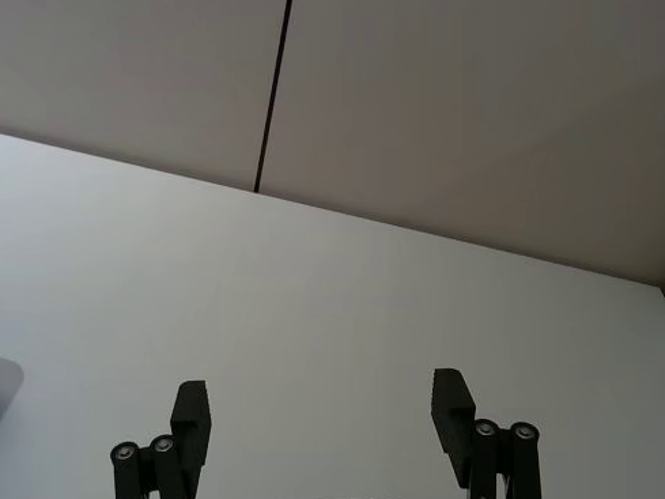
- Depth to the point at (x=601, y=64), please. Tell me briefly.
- 42 centimetres from the camera.
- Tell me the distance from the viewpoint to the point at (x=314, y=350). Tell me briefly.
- That's 39 centimetres.
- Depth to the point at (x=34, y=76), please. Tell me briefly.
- The depth is 46 centimetres.
